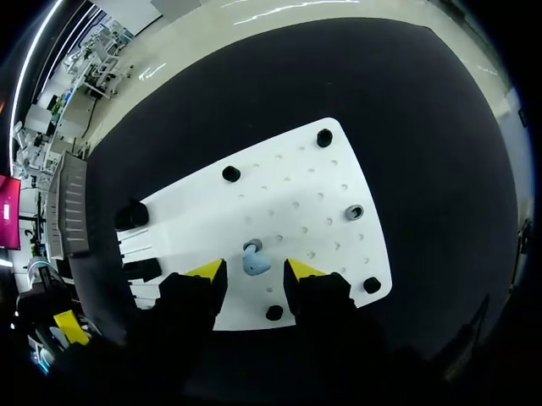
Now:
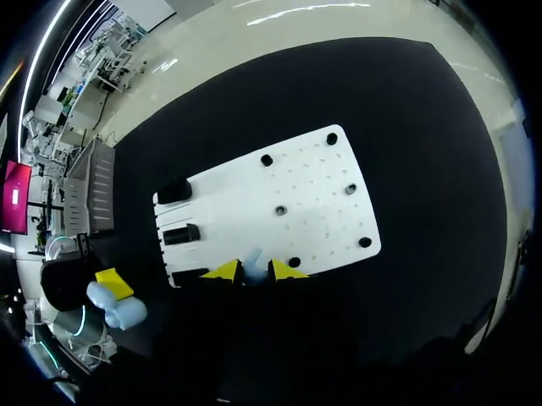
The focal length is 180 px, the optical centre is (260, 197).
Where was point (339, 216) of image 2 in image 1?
[336, 251]
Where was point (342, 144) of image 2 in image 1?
[339, 144]
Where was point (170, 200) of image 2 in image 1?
[124, 227]
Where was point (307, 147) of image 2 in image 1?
[289, 152]
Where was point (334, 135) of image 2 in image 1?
[328, 133]
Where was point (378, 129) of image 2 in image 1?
[386, 123]
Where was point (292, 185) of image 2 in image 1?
[268, 208]
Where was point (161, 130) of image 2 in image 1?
[124, 140]
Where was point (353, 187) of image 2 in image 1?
[357, 210]
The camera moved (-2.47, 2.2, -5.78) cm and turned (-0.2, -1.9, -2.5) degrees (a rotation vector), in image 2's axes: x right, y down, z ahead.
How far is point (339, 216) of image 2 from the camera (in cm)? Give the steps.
Match in image 1: (336, 251)
Lens distortion: too large to triangulate
Depth by eye: about 18.0 cm
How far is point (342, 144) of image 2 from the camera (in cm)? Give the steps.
Match in image 1: (339, 144)
Lens distortion: too large to triangulate
Depth by eye: about 18.6 cm
